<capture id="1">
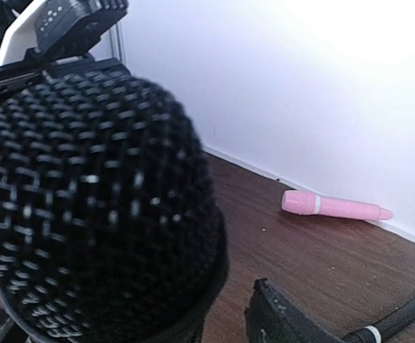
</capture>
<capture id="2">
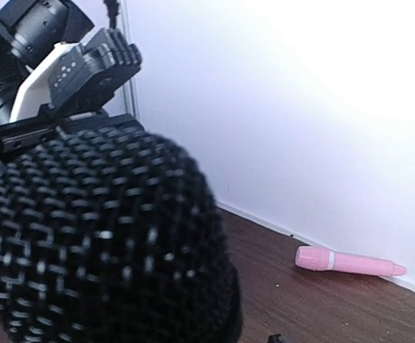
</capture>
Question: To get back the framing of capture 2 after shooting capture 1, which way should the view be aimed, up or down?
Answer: up

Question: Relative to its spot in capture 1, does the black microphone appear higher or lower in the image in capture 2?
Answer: lower

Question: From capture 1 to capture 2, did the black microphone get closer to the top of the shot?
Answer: no

